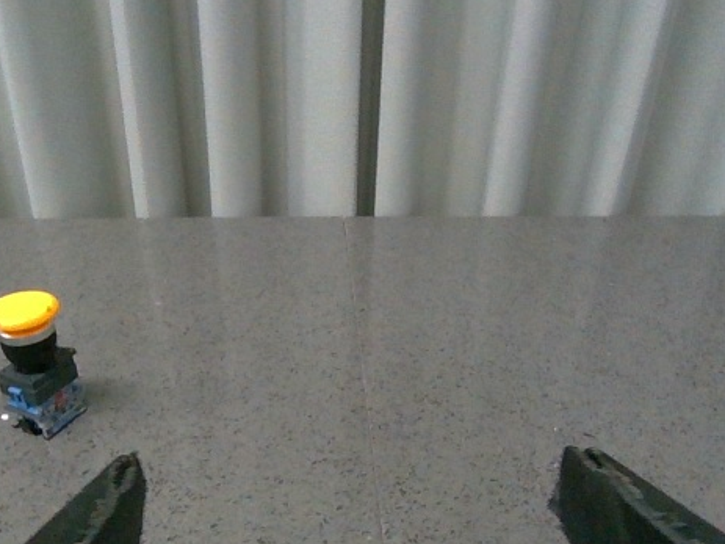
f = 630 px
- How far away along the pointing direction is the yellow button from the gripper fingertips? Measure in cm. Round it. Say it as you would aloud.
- twenty-one centimetres
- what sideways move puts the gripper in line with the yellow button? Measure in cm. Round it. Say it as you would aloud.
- left: fourteen centimetres
